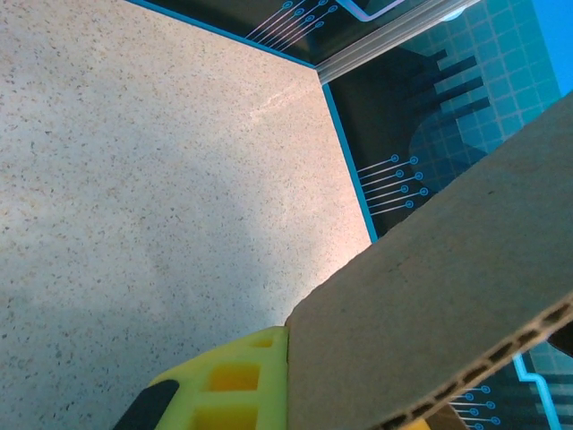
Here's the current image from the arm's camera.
How much distance separates the camera from point 241,80? Tell me briefly.
Somewhere near 552 mm.
Which sits in front relative to the camera, point 471,379 or point 323,81? Tell me briefly.
The closer one is point 471,379.
Do you think point 34,206 or point 291,407 is closer to the camera? Tell me briefly.
Point 291,407 is closer.
